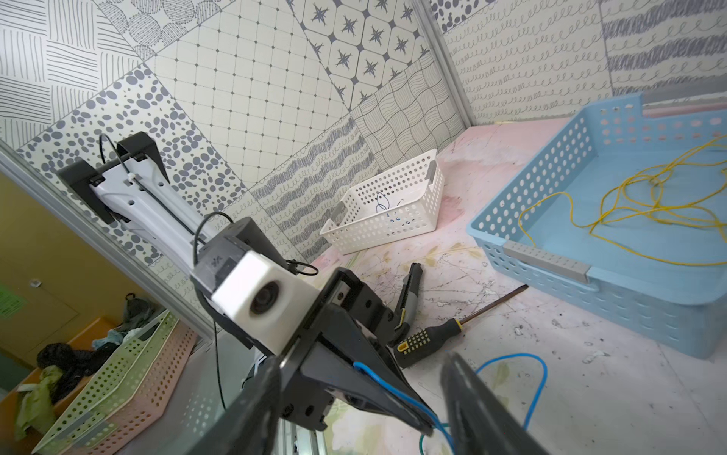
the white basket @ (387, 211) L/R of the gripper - right
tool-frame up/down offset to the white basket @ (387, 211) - down by 12.5 cm
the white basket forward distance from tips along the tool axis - 41.5 cm
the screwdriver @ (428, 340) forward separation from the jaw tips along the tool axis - 16.4 cm
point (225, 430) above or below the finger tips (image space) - below
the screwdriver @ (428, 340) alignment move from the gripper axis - right by 8.4 cm, then down by 18.0 cm
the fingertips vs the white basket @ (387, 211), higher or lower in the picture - lower
